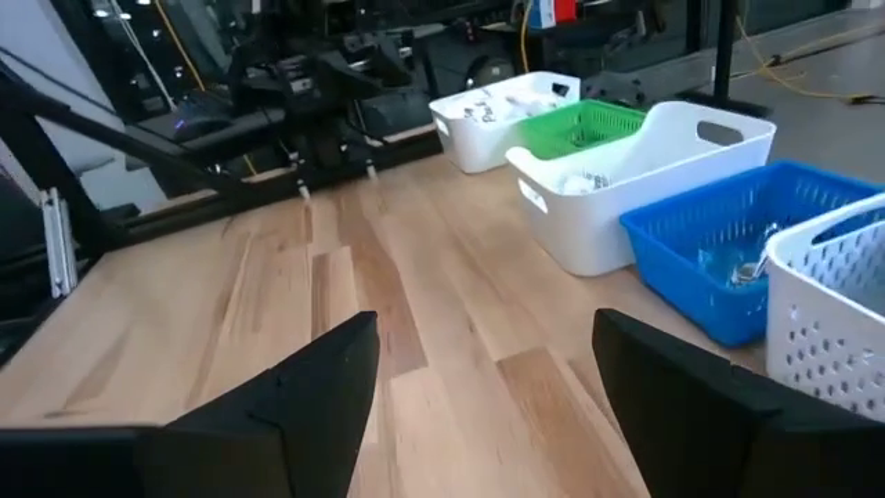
Please report the distance between the fingertips and the lattice bin seen at (837,311). Distance is 17.1 cm.
